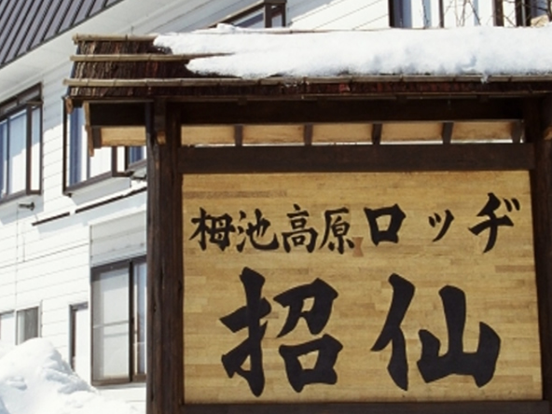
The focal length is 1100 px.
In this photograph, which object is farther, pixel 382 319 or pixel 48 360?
pixel 48 360

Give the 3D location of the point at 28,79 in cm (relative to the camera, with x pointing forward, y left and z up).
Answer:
(1859, 425, 218)

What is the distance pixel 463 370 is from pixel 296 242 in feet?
3.54

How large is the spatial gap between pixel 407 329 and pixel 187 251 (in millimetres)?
1214

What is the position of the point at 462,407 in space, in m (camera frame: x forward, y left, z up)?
(5.67, -0.95, -1.02)

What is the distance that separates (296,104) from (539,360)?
6.02 ft

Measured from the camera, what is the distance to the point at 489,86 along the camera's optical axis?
5.53m

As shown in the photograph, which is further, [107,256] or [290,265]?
[107,256]

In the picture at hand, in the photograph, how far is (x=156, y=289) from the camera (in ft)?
18.6

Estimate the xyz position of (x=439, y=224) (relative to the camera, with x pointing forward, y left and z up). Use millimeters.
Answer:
(5880, -865, -91)

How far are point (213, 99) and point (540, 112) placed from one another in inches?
69.3

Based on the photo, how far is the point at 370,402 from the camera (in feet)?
18.6

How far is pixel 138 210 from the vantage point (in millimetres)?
15210

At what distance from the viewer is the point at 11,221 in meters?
19.1

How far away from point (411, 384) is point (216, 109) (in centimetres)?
177

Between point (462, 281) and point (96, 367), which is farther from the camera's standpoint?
point (96, 367)

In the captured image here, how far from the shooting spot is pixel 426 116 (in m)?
5.91

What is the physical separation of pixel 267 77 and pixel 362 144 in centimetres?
79

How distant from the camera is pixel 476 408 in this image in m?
5.67

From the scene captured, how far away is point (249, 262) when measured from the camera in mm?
5786

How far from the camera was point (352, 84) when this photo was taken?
5426 millimetres
